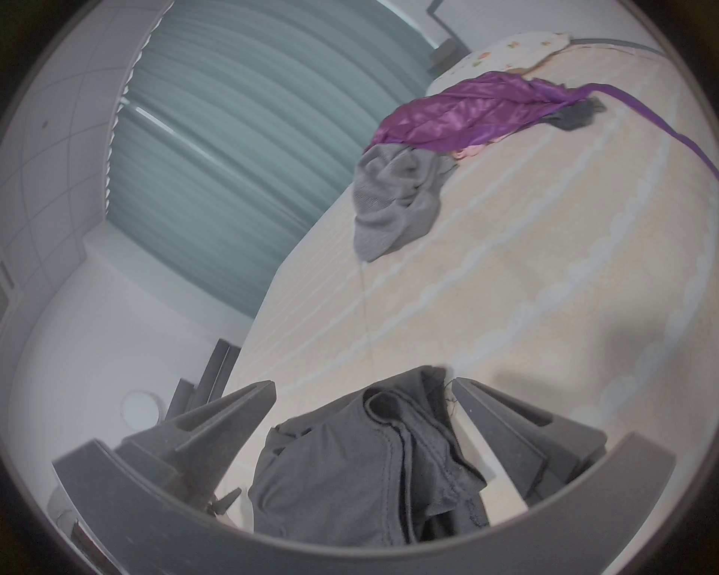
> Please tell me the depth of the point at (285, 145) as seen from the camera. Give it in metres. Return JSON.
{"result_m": 1.161}
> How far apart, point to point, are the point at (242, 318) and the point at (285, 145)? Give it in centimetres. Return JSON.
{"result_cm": 212.7}
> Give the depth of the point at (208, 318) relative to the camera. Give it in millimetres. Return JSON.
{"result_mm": 2017}
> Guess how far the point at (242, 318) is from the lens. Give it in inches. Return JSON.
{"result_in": 92.7}
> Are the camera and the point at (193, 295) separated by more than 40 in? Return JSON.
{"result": true}
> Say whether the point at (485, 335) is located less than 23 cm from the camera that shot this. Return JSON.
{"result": true}
